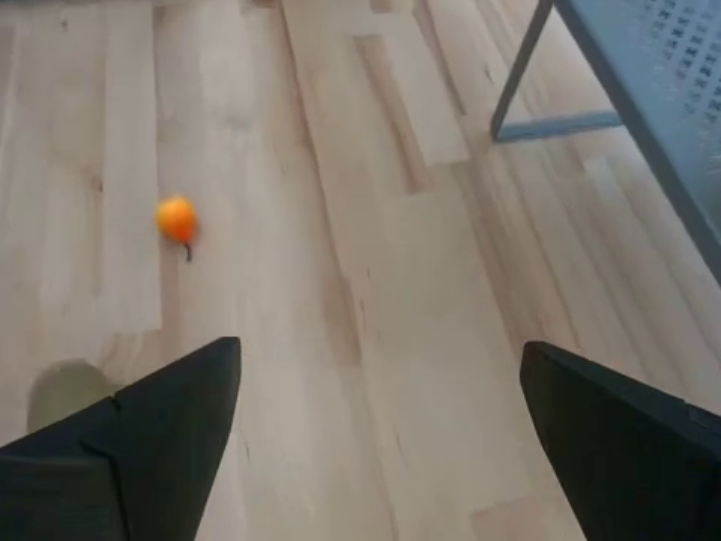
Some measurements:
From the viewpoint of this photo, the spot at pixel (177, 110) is 17.7 in away.
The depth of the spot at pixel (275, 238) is 15.5 in.
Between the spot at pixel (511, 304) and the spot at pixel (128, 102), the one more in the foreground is the spot at pixel (511, 304).
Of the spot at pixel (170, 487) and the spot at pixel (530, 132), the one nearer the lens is the spot at pixel (170, 487).
